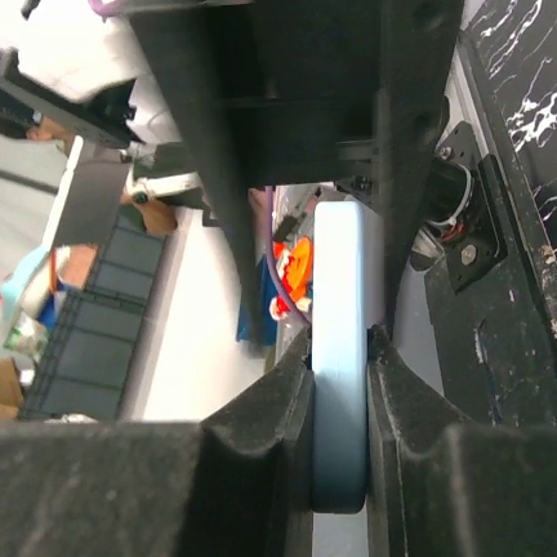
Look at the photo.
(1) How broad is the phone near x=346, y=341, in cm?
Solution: roughly 1.2 cm
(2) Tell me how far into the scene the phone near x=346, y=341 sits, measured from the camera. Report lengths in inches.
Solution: roughly 4.3 in
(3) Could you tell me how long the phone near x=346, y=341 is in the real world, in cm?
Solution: roughly 6.6 cm
